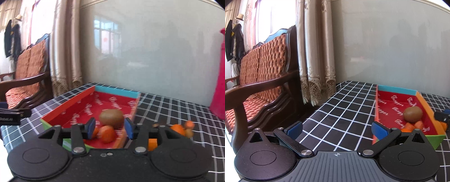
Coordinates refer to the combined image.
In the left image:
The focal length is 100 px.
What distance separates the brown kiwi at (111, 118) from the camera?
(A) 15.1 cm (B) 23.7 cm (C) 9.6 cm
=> B
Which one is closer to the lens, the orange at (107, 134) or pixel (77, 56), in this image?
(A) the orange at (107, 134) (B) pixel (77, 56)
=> A
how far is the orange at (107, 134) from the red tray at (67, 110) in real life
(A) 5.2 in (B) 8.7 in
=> A
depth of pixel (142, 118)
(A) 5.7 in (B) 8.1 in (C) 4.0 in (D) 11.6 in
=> D
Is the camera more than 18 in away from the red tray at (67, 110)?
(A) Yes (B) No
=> B
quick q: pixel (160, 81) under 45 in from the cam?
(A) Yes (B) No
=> A
